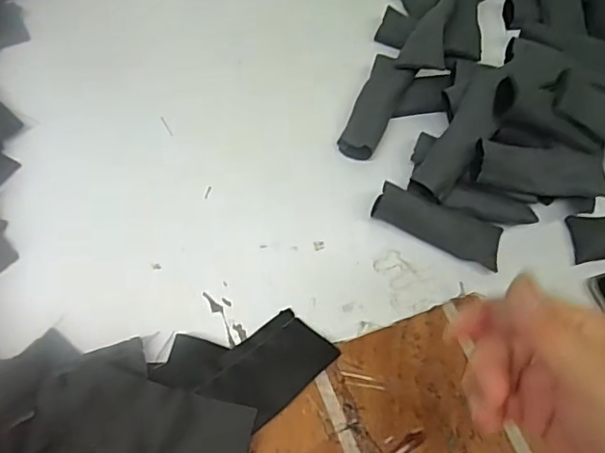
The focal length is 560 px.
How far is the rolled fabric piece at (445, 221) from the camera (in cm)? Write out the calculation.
Endpoints: (375, 200), (497, 250)
Real size ~ 10.6 cm
Size in the image = sqrt((497 - 375)**2 + (250 - 200)**2) = 132 px
Distance = focal length * real size / size in the image = 560 * 10.6 / 132 = 45.0 cm
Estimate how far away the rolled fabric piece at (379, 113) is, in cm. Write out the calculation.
Endpoints: (394, 60), (346, 156)
Real size ~ 9.5 cm
Size in the image = sqrt((394 - 346)**2 + (156 - 60)**2) = 107 px
Distance = focal length * real size / size in the image = 560 * 9.5 / 107 = 49.7 cm
